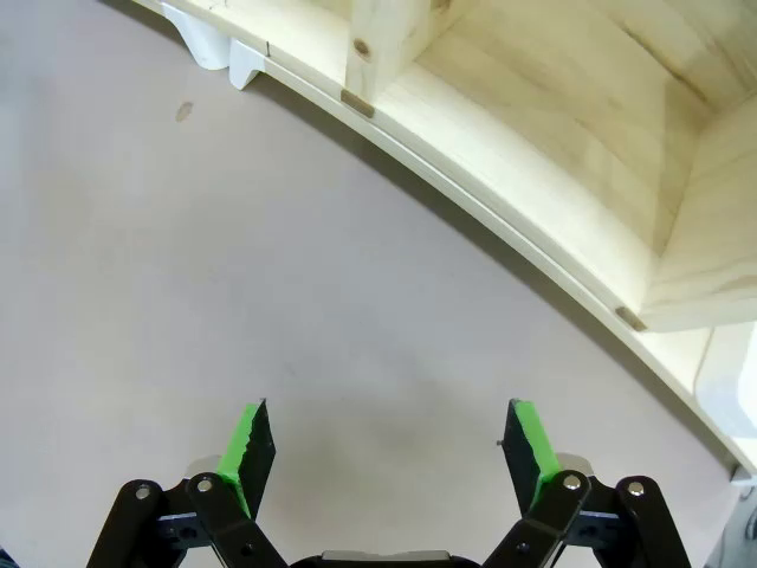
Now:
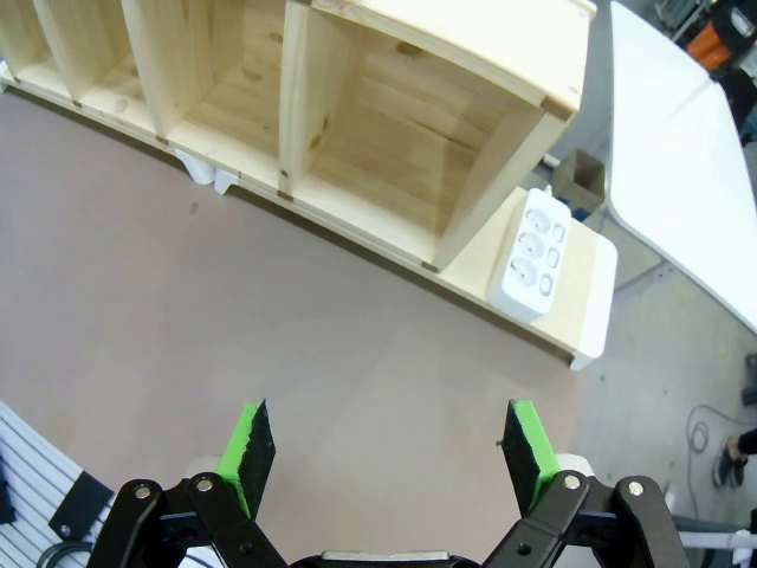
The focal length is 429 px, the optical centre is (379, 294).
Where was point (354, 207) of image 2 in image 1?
[507, 158]
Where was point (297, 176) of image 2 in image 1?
[391, 64]
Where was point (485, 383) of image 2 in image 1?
hidden
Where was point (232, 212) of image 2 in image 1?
[255, 123]
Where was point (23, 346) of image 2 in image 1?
out of view
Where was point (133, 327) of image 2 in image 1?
[49, 323]
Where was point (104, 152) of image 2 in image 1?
[77, 17]
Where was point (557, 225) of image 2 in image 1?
out of view
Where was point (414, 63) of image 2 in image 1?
out of view
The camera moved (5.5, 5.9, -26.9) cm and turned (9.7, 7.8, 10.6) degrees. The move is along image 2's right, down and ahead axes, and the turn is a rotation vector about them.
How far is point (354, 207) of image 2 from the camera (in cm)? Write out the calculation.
Same point in image 1: (507, 158)
Lens distortion: too large to triangulate
Depth by eye ≈ 49.3 cm
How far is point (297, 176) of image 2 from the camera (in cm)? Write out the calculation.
Same point in image 1: (391, 64)
Lens distortion: too large to triangulate
Depth by eye ≈ 46.7 cm
